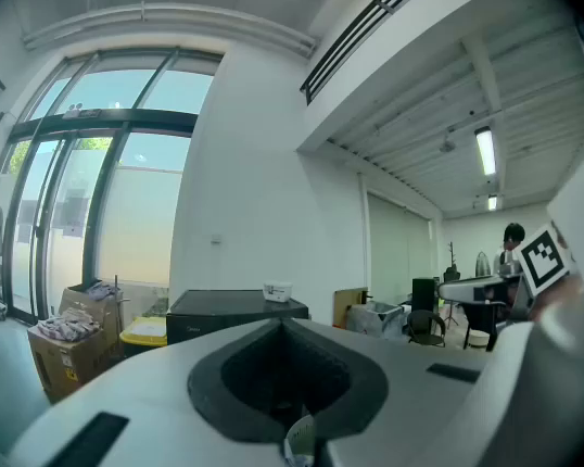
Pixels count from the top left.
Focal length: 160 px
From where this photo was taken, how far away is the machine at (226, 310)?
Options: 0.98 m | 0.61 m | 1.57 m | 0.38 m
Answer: 0.61 m
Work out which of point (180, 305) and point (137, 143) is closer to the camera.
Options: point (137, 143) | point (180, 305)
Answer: point (180, 305)
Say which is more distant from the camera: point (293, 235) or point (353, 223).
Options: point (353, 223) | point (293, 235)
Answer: point (353, 223)
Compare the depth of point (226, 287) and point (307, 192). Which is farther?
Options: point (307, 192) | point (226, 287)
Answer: point (307, 192)
